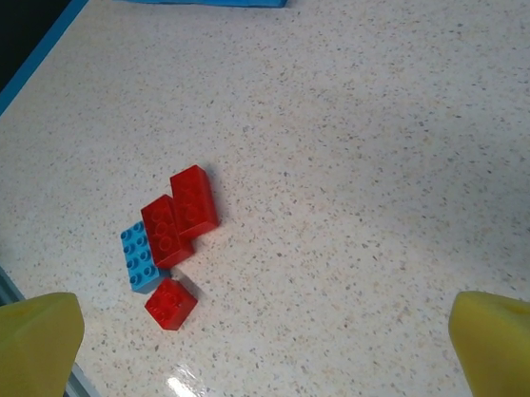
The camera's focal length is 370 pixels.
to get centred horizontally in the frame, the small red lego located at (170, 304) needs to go right.
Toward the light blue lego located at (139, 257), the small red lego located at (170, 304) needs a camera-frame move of 4 centimeters left, 3 centimeters up and 3 centimeters forward.
